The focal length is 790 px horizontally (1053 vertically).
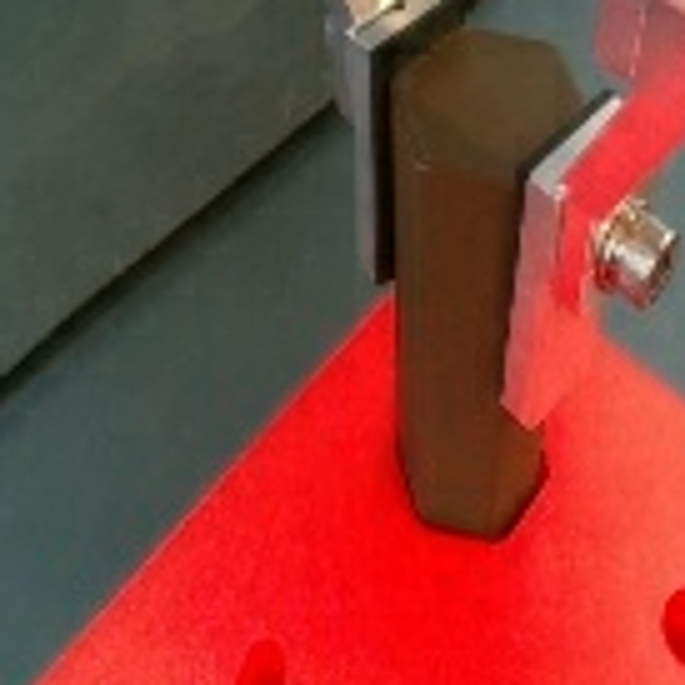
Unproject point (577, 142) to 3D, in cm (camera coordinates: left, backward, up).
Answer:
(-3.5, -11.6, 2.2)

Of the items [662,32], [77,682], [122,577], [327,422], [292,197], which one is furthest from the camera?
[292,197]

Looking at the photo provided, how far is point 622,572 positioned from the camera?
164 mm

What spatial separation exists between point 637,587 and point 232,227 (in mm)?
186

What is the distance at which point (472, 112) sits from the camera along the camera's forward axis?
4.90 inches

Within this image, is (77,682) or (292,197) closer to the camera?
(77,682)

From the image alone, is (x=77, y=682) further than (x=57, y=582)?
No

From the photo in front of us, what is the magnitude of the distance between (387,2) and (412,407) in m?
0.056

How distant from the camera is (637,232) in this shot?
0.108 metres

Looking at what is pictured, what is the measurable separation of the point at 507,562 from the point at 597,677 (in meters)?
0.027

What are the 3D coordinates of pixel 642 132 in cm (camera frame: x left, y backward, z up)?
(-3.9, -10.1, 2.1)

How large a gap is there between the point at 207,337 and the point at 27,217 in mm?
65

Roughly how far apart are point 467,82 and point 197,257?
0.583 ft

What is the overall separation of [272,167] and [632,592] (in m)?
0.198

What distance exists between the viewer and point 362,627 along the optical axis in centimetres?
16.2

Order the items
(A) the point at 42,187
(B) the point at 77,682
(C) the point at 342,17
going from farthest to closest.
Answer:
(A) the point at 42,187
(B) the point at 77,682
(C) the point at 342,17

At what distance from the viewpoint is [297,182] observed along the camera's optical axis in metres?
0.308

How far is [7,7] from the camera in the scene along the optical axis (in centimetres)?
26.9

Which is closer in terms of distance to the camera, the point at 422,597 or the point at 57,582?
the point at 422,597

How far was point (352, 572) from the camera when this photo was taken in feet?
0.555

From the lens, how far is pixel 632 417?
0.183 m

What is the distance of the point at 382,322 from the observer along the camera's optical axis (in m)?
0.204

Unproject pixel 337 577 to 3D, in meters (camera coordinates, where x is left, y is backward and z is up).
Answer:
(0.001, -0.169, -0.038)
